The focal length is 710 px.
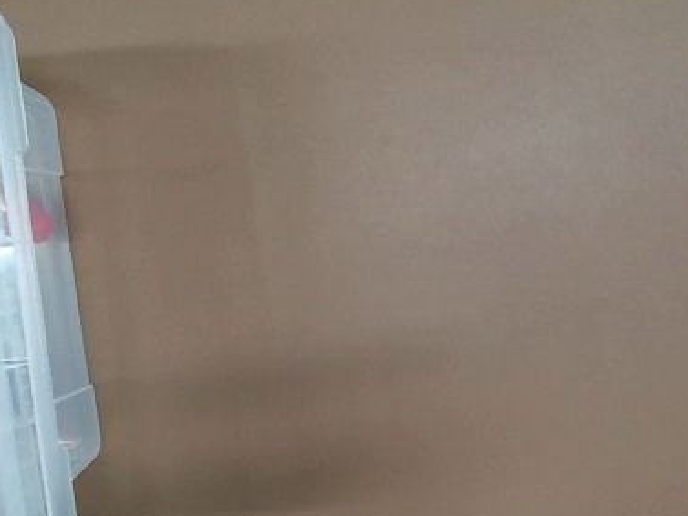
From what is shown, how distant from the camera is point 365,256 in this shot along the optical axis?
24.90 inches

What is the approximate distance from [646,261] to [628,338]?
2.76 inches

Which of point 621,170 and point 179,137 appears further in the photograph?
point 179,137

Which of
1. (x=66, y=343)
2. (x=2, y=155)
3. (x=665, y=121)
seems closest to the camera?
(x=2, y=155)

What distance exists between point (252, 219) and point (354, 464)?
0.789 feet

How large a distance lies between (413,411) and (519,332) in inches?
4.71

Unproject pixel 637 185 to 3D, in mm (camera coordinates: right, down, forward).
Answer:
(256, -64, 600)

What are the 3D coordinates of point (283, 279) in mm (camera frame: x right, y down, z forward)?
(-52, 21, 643)

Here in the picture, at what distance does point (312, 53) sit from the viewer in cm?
63.1

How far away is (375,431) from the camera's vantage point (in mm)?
638

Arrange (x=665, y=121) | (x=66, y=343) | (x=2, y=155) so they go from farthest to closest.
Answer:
(x=66, y=343) > (x=665, y=121) > (x=2, y=155)

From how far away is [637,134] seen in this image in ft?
1.963

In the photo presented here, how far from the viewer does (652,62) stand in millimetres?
595

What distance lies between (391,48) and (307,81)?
0.077 metres

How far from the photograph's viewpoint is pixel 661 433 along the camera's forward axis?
1.983ft

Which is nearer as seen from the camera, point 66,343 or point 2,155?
point 2,155

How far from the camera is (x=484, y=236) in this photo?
618 mm

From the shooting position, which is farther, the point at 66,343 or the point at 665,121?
the point at 66,343

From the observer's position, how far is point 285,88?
635mm

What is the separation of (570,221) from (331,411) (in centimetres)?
27.4

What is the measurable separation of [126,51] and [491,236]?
1.162 ft

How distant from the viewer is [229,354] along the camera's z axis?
652 millimetres

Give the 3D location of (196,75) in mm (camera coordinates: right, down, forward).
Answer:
(-126, -156, 645)
